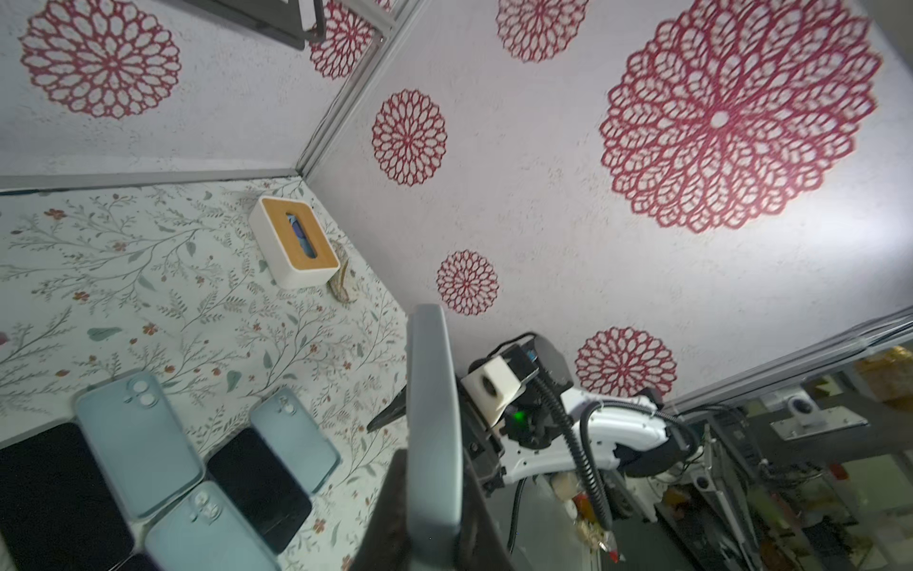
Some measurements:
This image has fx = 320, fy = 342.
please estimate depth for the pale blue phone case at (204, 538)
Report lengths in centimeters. 37.0
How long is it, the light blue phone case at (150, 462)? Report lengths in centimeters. 15.1
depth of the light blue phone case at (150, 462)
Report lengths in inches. 14.8
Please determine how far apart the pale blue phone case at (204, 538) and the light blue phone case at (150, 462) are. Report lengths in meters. 0.104
